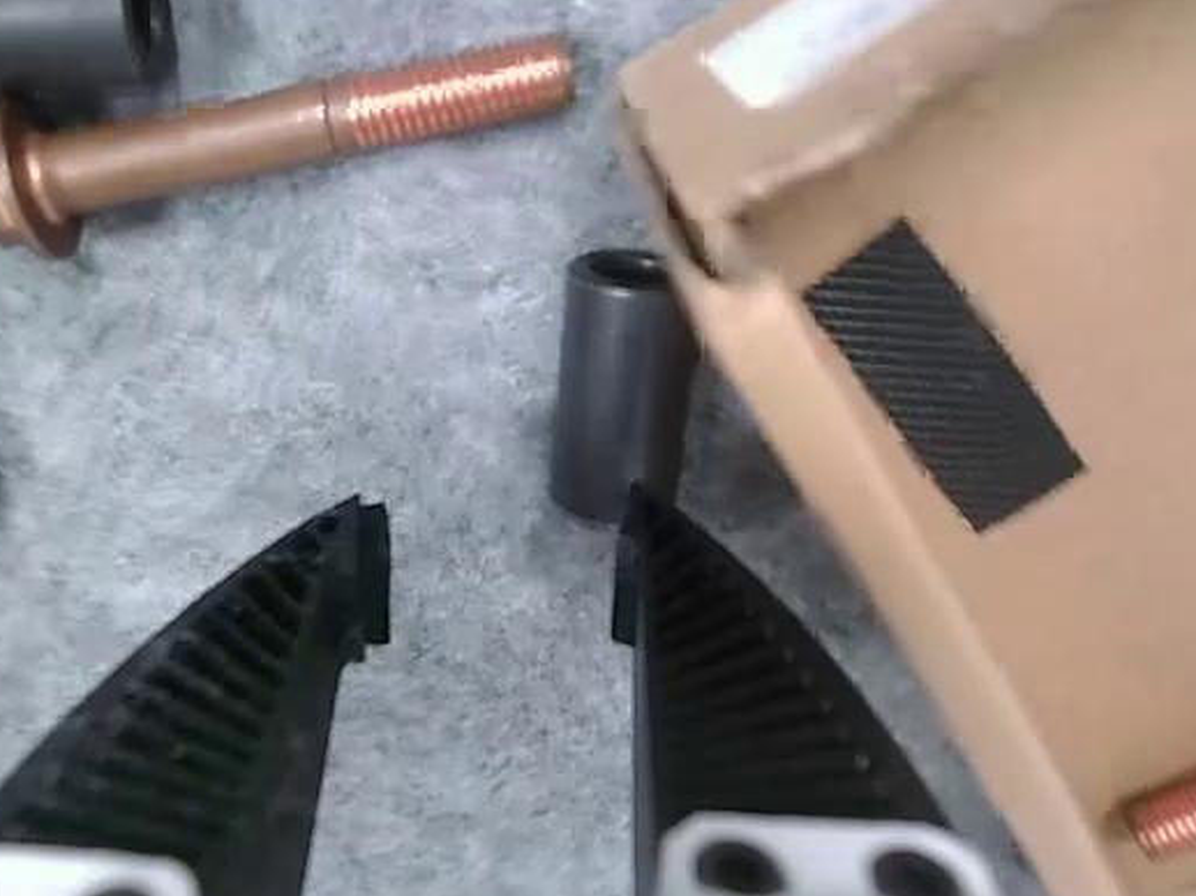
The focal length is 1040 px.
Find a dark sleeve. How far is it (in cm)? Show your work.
Pixel: (622, 416)
Edge pixels: (612, 523), (638, 250)
Size in pixels = sqrt((638 - 612)**2 + (523 - 250)**2) = 274 px
Actual size ~ 3.6 cm
Depth = focal length * actual size / size in pixels = 1040 * 3.6 / 274 = 13.7 cm
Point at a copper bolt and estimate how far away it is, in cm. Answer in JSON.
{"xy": [255, 137], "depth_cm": 12.3}
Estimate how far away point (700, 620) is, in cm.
10.7
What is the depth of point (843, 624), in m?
0.163
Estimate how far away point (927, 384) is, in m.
0.138
